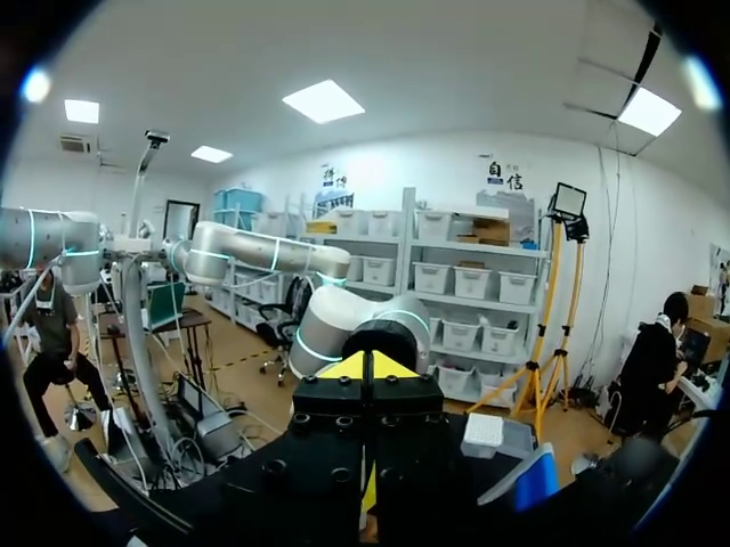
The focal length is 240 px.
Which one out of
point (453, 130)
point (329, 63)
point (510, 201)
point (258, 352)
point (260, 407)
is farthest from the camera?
point (258, 352)

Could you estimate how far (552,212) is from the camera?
1.22 m

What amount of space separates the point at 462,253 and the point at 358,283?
3.267 ft

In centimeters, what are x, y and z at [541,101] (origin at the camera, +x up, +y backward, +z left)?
(136.2, -124.7, -142.0)

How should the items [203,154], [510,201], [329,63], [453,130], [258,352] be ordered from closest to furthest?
[329,63] < [510,201] < [453,130] < [258,352] < [203,154]

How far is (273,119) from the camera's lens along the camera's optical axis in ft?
7.18

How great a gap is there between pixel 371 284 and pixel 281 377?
118.7 cm

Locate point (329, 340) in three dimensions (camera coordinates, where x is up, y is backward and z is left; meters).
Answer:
(-0.113, -0.352, 0.062)

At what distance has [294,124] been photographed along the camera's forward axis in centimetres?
235.4

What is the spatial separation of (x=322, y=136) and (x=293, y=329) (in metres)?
2.31

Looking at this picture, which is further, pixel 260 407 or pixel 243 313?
pixel 243 313

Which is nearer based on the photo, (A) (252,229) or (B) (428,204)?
(B) (428,204)

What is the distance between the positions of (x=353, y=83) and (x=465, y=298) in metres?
1.98

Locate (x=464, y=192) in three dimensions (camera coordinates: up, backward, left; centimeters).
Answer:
(73.4, -216.6, -93.7)

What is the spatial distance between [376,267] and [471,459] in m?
1.70

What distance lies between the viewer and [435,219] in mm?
1820

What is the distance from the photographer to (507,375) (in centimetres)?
172.5

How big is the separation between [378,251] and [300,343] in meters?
2.17

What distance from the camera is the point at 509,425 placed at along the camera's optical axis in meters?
0.49

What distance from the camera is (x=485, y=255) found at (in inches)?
79.82

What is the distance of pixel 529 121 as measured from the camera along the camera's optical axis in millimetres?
1588

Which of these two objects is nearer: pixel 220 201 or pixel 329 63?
pixel 329 63

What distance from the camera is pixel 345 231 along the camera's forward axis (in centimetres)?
222.5
